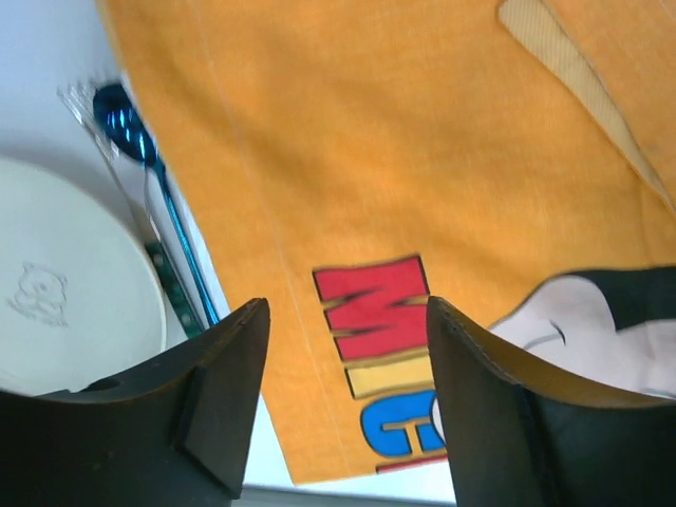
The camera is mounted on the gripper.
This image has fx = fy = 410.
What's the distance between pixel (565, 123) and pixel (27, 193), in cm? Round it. 34
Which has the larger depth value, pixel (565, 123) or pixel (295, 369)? pixel (295, 369)
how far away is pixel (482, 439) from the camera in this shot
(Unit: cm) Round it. 8
